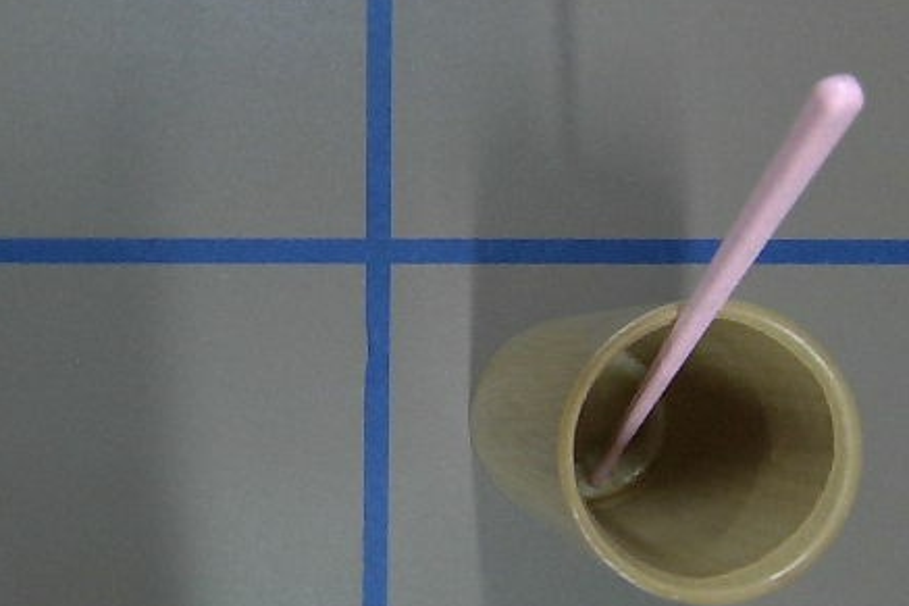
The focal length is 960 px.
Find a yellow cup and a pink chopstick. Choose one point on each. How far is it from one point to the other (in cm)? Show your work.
Yellow cup: pixel (731, 523), depth ≈ 29.2 cm
Pink chopstick: pixel (718, 286), depth ≈ 23.2 cm
Gap in the image plane ≈ 7.5 cm
Depth gap = 29.2 − 23.2 = 6.0 cm
Straight-line distance = √(gap in the image plane² + depth gap²) = √(7.5² + 6.0²) = 9.6 cm
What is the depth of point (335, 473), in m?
0.38
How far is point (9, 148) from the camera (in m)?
0.38
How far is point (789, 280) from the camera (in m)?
0.39
